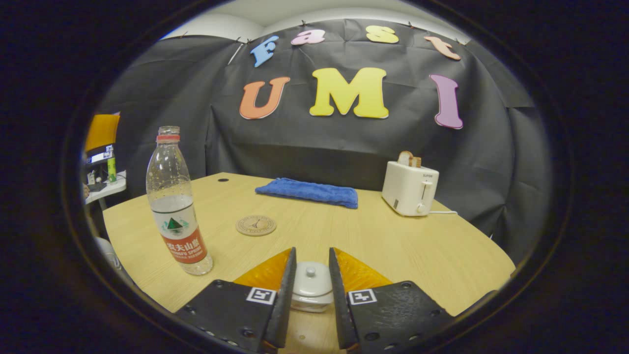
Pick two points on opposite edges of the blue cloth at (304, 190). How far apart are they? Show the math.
True span ≈ 31.8 cm
Edge pixels: (267, 184), (357, 199)
Span in pixels = √((357 − 267)² + (199 − 184)²) = 91 px
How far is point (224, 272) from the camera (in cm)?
15.7
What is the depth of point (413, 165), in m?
0.441
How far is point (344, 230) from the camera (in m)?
0.327
